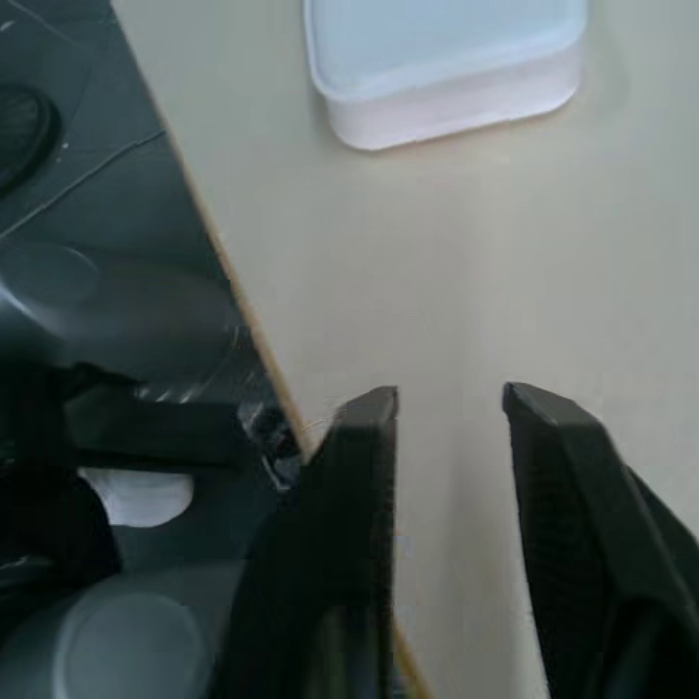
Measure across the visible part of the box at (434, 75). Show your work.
Physical span ≈ 8.0 cm
Edges: (310, 75), (580, 75)
Apparent span = 580 - 310 = 270 px
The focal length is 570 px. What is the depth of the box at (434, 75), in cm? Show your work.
Distance from the camera = focal length * physical span / apparent span = 570 * 8.0 / 270 = 16.9 cm
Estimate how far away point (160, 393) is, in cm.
41.9
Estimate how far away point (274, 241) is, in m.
0.179
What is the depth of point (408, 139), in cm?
18.0
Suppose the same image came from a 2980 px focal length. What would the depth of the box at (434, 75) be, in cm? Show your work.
Distance from the camera = focal length * physical span / apparent span = 2980 * 8.0 / 270 = 88.3 cm
